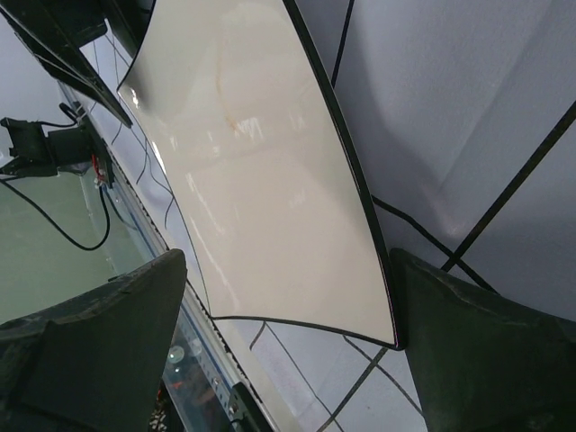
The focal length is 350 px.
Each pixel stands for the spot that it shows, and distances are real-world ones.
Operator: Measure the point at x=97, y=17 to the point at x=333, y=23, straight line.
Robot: 22.8 centimeters
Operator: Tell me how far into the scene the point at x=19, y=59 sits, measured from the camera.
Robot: 74.2 centimeters
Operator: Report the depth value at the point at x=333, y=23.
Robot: 13.6 centimeters
